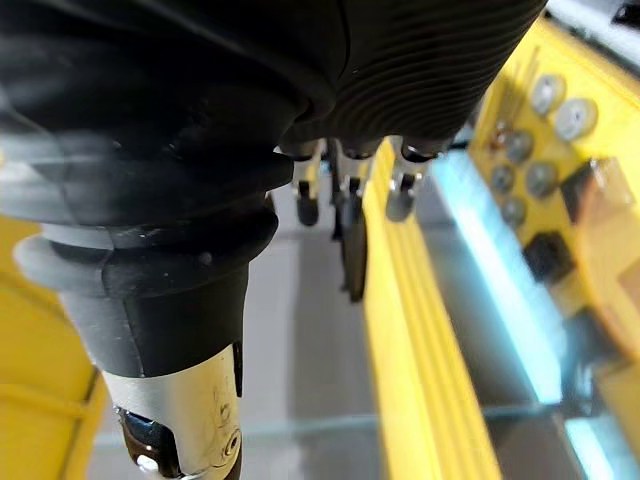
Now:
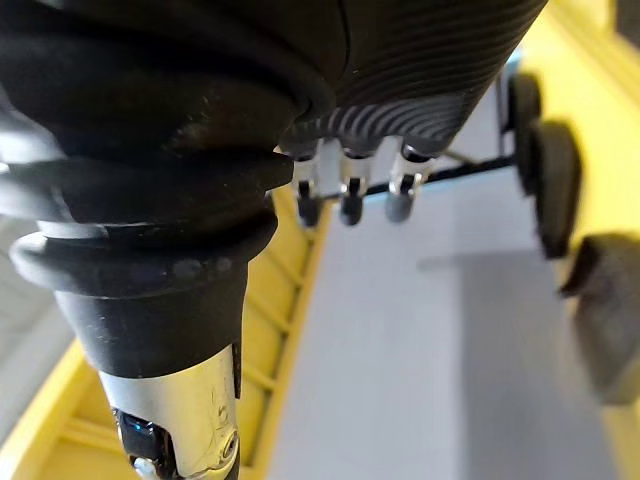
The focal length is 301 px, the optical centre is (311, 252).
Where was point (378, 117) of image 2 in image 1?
on the gripper
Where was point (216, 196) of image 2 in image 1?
on the gripper
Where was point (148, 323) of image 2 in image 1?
on the gripper
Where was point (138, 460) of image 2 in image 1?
on the gripper
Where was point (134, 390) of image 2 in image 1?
on the gripper
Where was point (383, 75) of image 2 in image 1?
on the gripper
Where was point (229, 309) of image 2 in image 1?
on the gripper
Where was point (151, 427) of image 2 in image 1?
on the gripper
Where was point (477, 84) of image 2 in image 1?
on the gripper
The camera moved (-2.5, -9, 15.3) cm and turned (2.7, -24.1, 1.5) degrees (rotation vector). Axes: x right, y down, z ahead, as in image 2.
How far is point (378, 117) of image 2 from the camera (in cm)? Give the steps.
Match in image 1: it moves with the camera, so can't triangulate
Depth by eye ≈ 9.4 cm
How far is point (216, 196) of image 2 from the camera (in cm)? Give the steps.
Match in image 1: it moves with the camera, so can't triangulate
Depth by eye ≈ 5.7 cm
